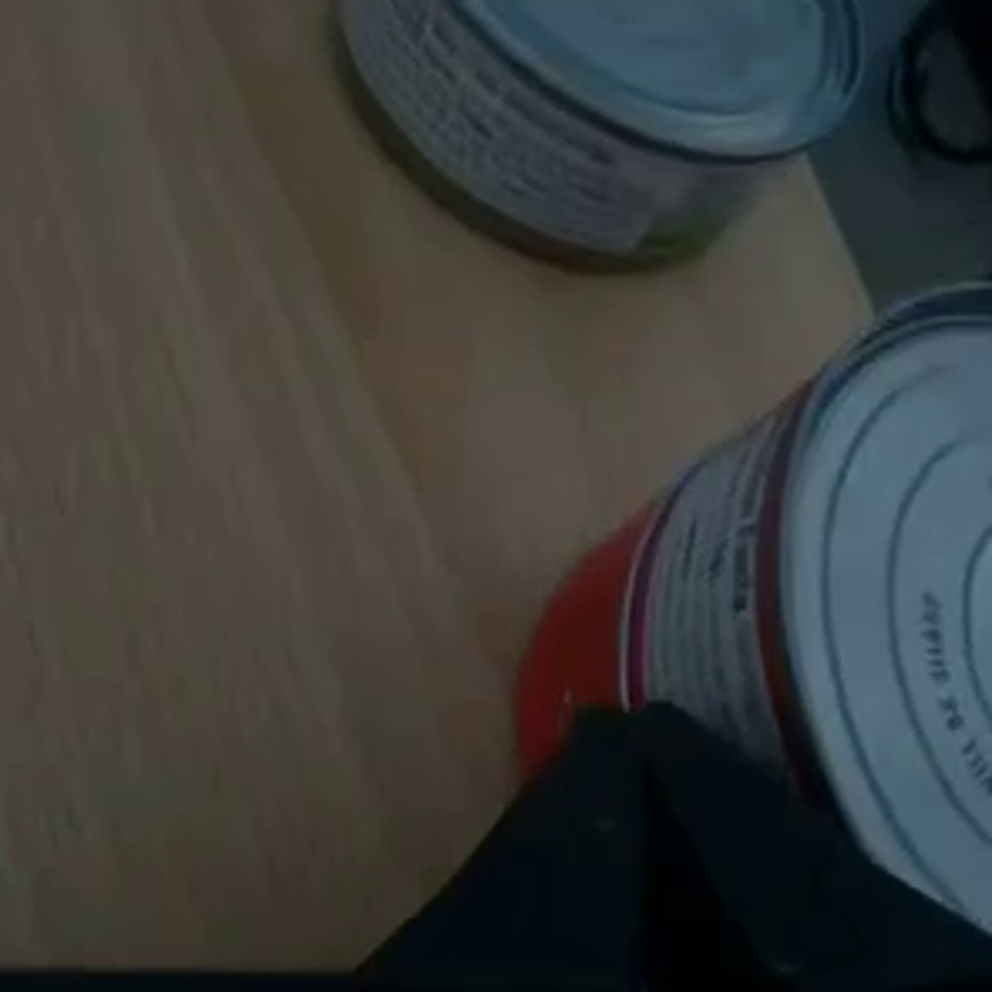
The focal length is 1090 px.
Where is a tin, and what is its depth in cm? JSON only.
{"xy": [590, 85], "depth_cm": 15.7}
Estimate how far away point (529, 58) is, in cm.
15.5
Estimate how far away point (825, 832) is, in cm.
7.5
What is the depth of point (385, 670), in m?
0.148
